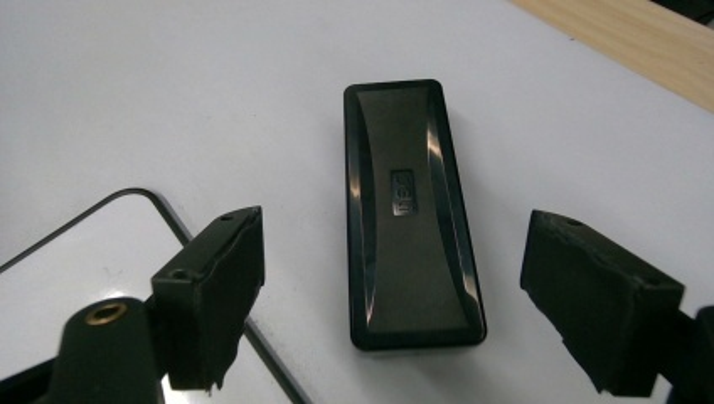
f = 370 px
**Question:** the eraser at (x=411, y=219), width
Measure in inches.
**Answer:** Around 1.9 inches.

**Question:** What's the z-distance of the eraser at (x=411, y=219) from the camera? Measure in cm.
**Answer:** Around 14.8 centimetres.

